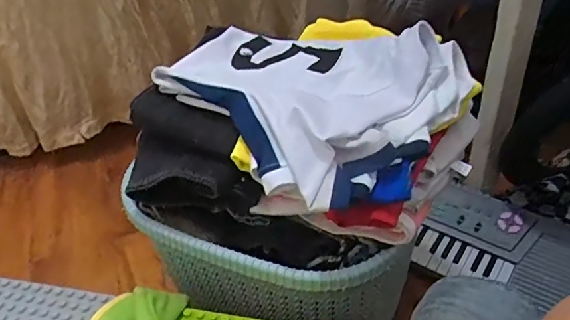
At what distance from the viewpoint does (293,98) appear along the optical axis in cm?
55.7

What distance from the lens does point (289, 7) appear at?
48.86 inches

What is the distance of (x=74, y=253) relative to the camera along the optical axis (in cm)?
106.8

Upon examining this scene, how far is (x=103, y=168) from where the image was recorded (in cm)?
127.8

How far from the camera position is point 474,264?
0.932m

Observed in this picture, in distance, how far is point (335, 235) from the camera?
1.900 feet

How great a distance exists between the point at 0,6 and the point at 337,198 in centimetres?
93.8

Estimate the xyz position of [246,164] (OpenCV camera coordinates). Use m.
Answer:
(-0.043, 0.005, 0.546)

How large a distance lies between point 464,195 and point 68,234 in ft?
2.808

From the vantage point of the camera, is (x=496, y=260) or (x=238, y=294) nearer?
(x=238, y=294)

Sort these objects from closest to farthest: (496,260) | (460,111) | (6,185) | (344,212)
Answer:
(344,212) → (460,111) → (496,260) → (6,185)

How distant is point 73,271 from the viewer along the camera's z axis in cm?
103.9

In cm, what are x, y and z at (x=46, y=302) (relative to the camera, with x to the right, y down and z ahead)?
(-29.5, 17.7, 61.7)

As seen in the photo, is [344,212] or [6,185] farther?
[6,185]

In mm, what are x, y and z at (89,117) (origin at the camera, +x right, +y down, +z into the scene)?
(-489, -106, 1245)

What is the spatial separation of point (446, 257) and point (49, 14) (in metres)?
0.972

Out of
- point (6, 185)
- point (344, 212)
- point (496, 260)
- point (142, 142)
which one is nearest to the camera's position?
point (344, 212)

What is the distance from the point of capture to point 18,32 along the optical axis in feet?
3.608

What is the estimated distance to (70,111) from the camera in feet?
4.024

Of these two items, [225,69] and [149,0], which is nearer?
[225,69]

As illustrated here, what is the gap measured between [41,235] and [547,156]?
1.078 m

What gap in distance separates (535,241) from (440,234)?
169mm

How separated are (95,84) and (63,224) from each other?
0.340 meters
